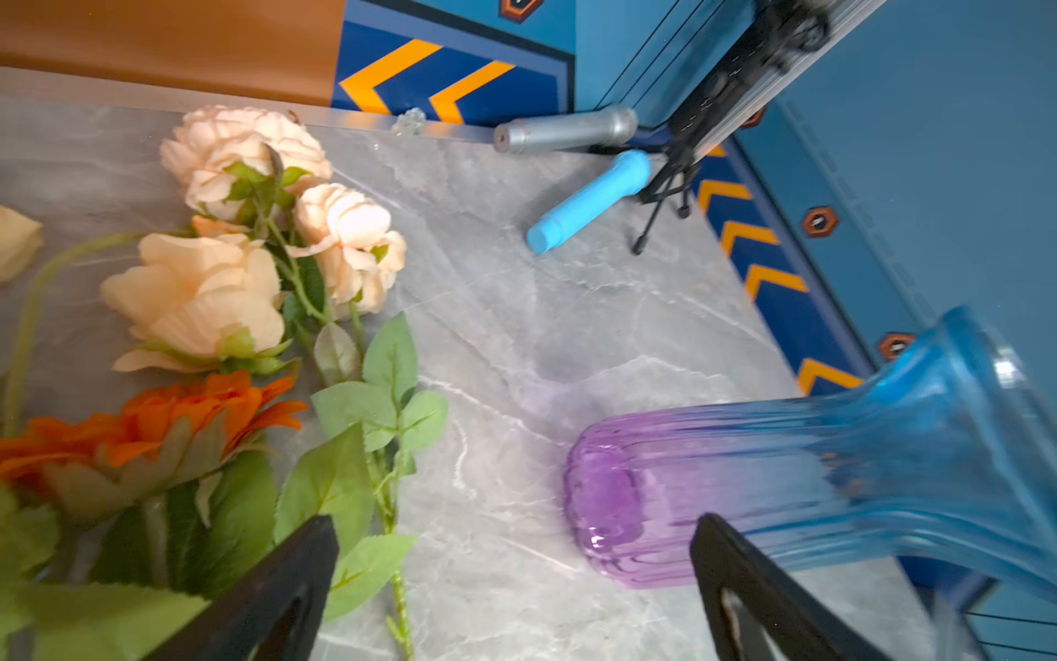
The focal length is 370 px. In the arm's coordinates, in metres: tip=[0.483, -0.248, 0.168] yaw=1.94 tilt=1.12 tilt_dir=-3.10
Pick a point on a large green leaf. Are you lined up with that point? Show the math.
Large green leaf: at (391, 361)
Spot straight below the gripper: (389, 548)
Error right in the image ≈ -0.014 m
Error up in the image ≈ 0.089 m
Image right, in the arm's axes = (cos(yaw), sin(yaw)) = (cos(1.94), sin(1.94)) = (-0.361, 0.933)
Image up, in the arm's axes = (-sin(yaw), cos(yaw)) = (-0.933, -0.361)
Move = error right * image right + error up * image up = -0.014 * (-0.361, 0.933) + 0.089 * (-0.933, -0.361) = (-0.078, -0.045) m
New position = tip + move = (0.483, -0.248) + (-0.078, -0.045) = (0.405, -0.293) m
Distance to move = sqrt((-0.078)^2 + (-0.045)^2) = 0.090 m
Lined up (within 0.02 m)? 0.090 >= 0.02, so no
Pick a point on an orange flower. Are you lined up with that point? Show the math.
Orange flower: at (112, 446)
Spot straight below the gripper: (389, 548)
Error right in the image ≈ -0.100 m
Error up in the image ≈ 0.022 m
Image right, in the arm's axes = (cos(yaw), sin(yaw)) = (cos(1.94), sin(1.94)) = (-0.361, 0.933)
Image up, in the arm's axes = (-sin(yaw), cos(yaw)) = (-0.933, -0.361)
Move = error right * image right + error up * image up = -0.100 * (-0.361, 0.933) + 0.022 * (-0.933, -0.361) = (0.016, -0.101) m
New position = tip + move = (0.483, -0.248) + (0.016, -0.101) = (0.499, -0.349) m
Distance to move = sqrt(0.016^2 + (-0.101)^2) = 0.102 m
Lined up (within 0.02 m)? 0.102 >= 0.02, so no
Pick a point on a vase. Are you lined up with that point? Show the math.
Vase: at (911, 464)
Spot straight below the gripper: (389, 548)
Error right in the image ≈ 0.130 m
Error up in the image ≈ 0.021 m
Image right, in the arm's axes = (cos(yaw), sin(yaw)) = (cos(1.94), sin(1.94)) = (-0.361, 0.933)
Image up, in the arm's axes = (-sin(yaw), cos(yaw)) = (-0.933, -0.361)
Move = error right * image right + error up * image up = 0.130 * (-0.361, 0.933) + 0.021 * (-0.933, -0.361) = (-0.067, 0.114) m
New position = tip + move = (0.483, -0.248) + (-0.067, 0.114) = (0.416, -0.134) m
Distance to move = sqrt((-0.067)^2 + 0.114^2) = 0.132 m
Lined up (within 0.02 m)? 0.132 >= 0.02, so no
